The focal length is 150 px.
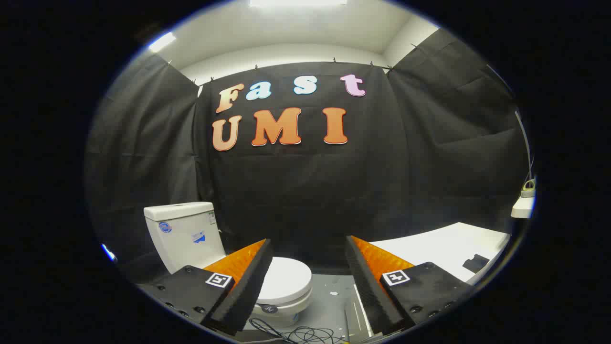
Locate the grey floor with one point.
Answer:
(334, 296)

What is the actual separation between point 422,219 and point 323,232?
3.046 feet

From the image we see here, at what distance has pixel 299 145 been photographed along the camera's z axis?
50.75 inches

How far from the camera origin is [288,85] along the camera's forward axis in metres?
1.283

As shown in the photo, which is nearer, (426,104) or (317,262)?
(426,104)

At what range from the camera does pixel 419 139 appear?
1038mm

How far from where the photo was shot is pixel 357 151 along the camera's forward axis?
1.214 m

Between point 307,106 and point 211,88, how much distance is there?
1.470 m

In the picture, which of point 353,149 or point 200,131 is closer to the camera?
point 353,149

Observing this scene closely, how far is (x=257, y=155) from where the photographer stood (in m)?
1.355

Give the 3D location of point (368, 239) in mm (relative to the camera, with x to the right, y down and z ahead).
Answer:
(534, 682, 1214)

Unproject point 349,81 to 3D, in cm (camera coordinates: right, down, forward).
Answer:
(38.8, -104.0, 119.6)

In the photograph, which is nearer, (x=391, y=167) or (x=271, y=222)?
(x=391, y=167)

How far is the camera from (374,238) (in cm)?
119.7

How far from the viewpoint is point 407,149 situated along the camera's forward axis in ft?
3.630

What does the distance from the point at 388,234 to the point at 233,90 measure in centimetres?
239.7

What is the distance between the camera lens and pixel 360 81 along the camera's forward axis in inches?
46.43

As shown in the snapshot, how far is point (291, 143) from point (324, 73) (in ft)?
3.053
